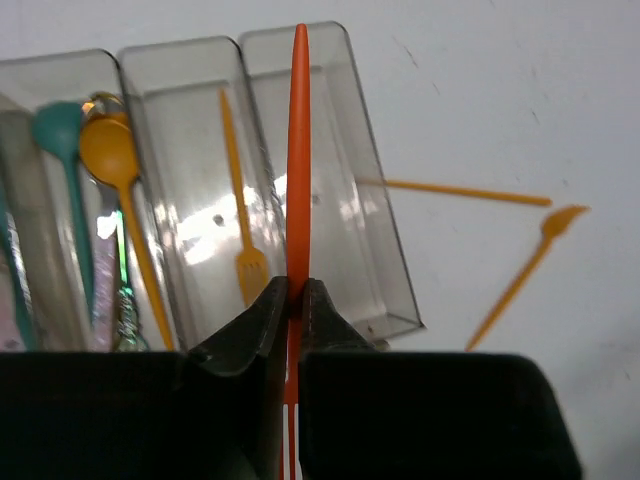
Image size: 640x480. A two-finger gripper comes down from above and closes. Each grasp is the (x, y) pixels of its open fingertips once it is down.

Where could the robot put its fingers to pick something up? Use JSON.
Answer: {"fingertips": [[222, 237], [276, 302]]}

